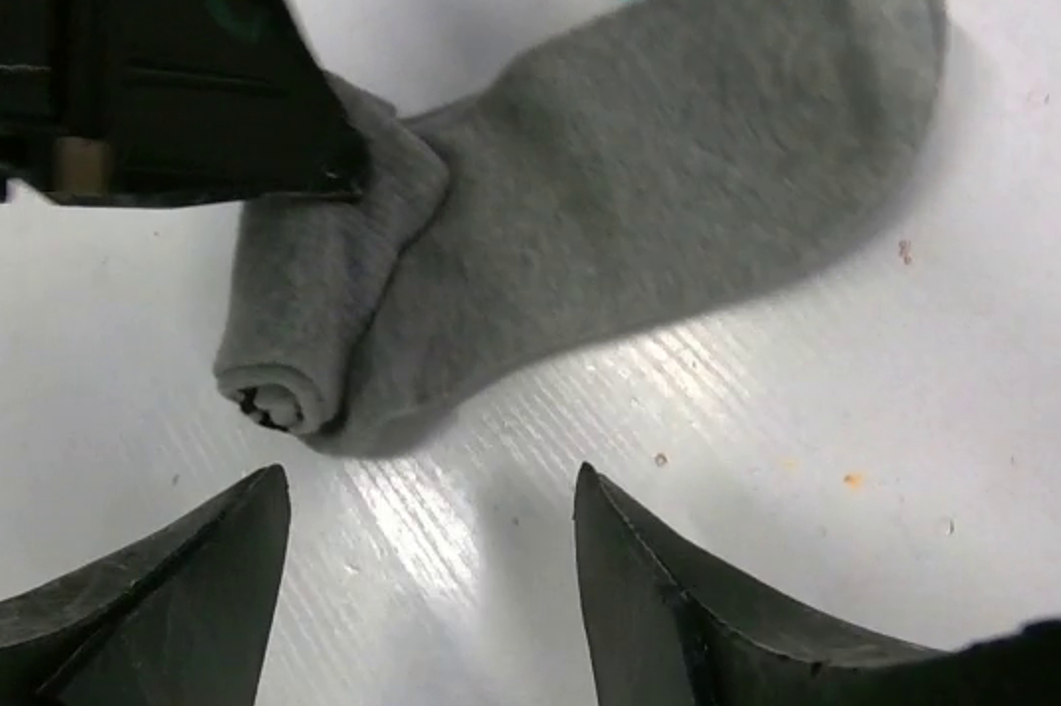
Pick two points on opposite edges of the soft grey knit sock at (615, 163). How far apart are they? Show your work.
Actual size: about 18.0 cm
Edge pixels: (228, 322), (944, 29)
Apparent size = sqrt((944 - 228)^2 + (322 - 29)^2) = 774 px
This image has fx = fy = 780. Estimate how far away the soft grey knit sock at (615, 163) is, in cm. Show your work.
Depth = focal length * actual size / apparent size = 780 * 18.0 / 774 = 18.1 cm
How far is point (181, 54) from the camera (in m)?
0.145
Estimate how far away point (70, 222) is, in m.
0.263
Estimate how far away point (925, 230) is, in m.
0.182
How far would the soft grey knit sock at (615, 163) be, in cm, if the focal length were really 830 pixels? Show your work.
Depth = focal length * actual size / apparent size = 830 * 18.0 / 774 = 19.3 cm
